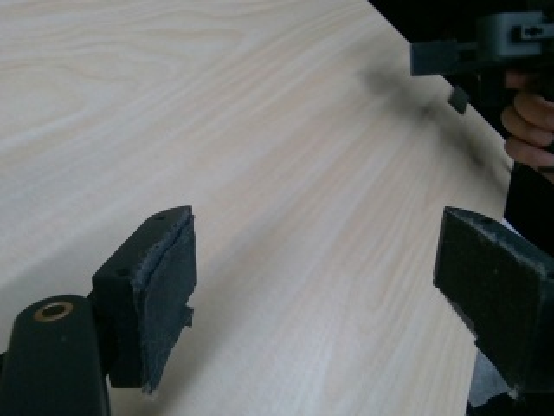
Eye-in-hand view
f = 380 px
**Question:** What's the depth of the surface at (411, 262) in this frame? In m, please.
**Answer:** 0.218 metres

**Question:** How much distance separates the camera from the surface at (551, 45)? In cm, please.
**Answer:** 21.4 centimetres

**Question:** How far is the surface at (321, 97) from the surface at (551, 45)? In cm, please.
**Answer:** 13.8 centimetres

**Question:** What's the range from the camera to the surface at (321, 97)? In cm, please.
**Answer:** 25.6 centimetres

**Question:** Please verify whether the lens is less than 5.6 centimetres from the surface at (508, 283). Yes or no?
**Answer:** No

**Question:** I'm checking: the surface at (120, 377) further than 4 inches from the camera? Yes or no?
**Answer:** No

